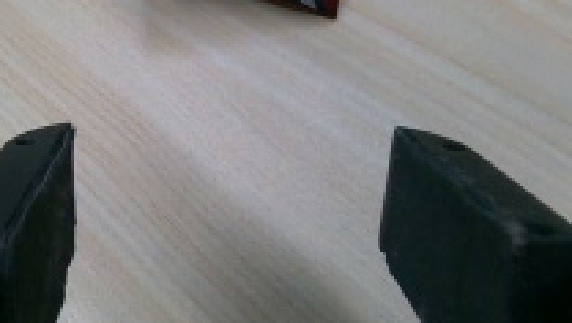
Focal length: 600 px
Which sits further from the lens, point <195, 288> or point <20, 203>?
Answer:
Point <195, 288>
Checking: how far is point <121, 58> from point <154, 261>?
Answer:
Approx. 2.3 inches
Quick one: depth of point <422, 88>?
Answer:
Approx. 6.2 inches
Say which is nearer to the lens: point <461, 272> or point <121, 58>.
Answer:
Point <461, 272>
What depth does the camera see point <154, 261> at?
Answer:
Approx. 5.5 inches
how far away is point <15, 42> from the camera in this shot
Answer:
Approx. 6.3 inches
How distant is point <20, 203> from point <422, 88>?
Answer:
Approx. 4.4 inches
